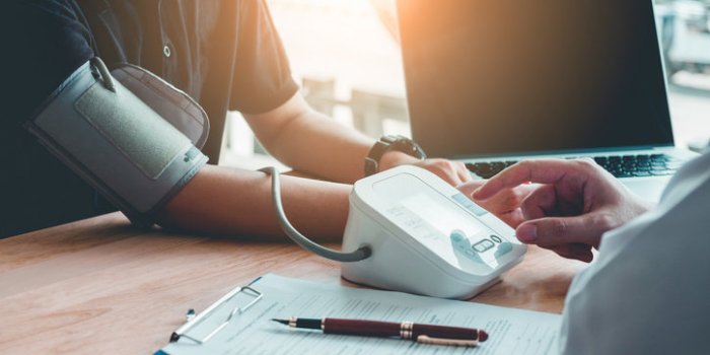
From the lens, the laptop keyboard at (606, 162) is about 1029 mm away.
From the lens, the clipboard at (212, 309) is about 696 mm away.
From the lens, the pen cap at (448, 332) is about 648 mm away.
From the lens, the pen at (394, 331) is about 655 mm away.
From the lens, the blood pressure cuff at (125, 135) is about 850 mm away.
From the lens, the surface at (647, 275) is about 502 mm away.
